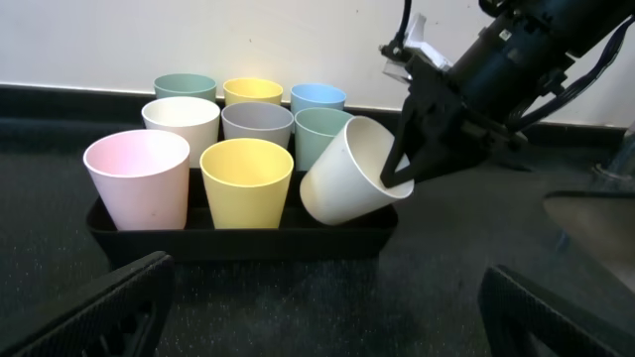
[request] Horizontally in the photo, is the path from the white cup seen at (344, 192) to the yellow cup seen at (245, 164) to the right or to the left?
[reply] left
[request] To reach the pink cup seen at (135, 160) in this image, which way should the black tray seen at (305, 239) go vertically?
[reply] up
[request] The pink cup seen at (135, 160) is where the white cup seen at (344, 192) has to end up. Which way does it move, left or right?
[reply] left
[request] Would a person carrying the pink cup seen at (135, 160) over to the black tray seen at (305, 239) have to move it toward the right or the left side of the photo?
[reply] right
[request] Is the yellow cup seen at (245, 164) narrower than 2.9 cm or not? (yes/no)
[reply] no
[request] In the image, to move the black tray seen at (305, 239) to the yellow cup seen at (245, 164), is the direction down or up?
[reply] up
